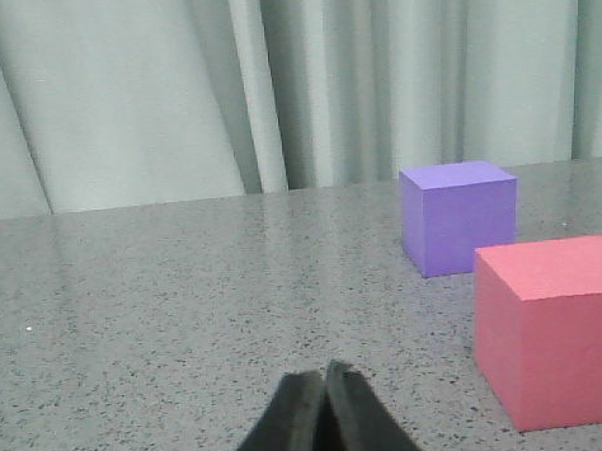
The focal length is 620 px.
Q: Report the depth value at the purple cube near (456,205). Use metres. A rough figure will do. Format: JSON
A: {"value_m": 0.39}
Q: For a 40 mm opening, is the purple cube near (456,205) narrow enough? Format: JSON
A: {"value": false}
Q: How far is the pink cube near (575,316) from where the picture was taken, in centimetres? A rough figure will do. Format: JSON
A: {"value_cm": 23}
